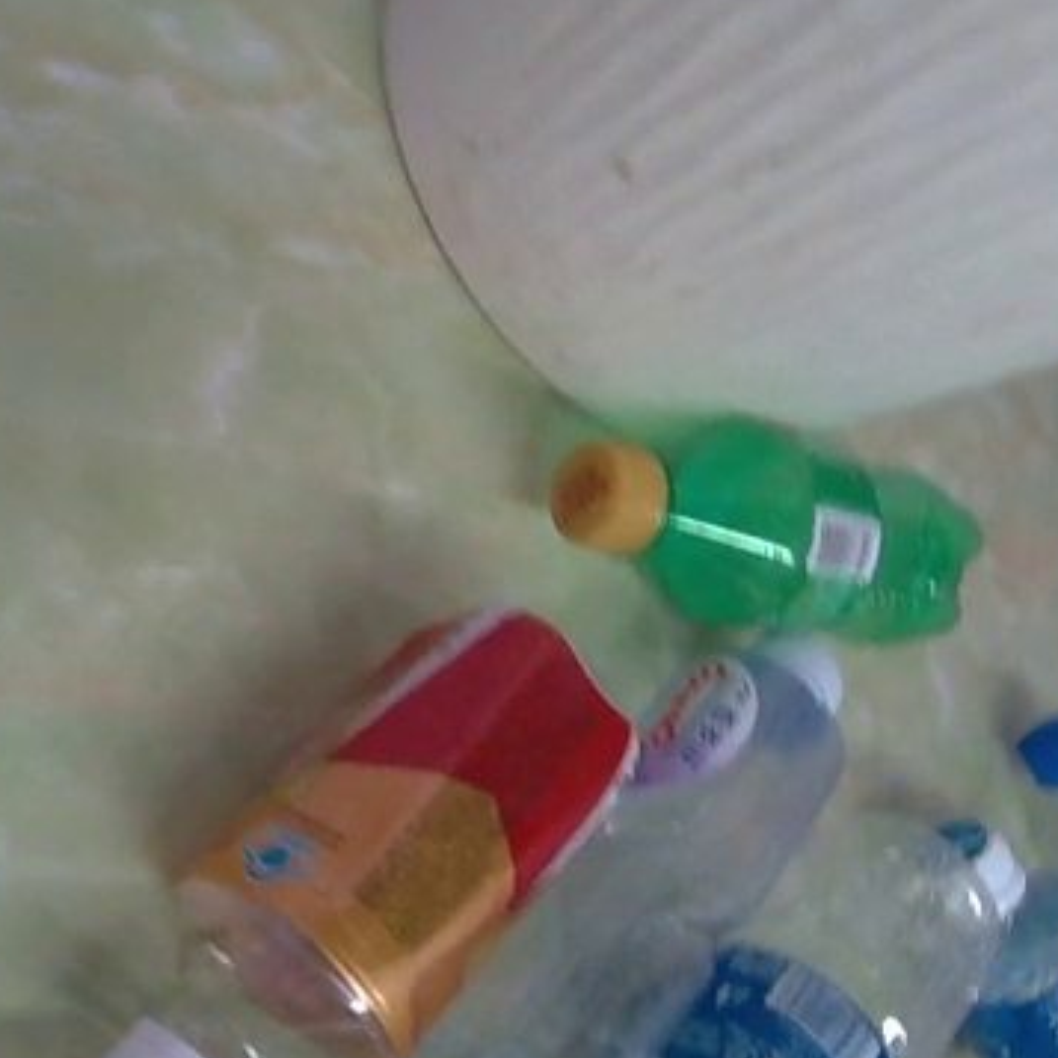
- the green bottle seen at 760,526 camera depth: 324 mm
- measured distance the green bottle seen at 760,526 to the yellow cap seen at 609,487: 48 mm
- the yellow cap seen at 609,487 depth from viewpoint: 307 mm
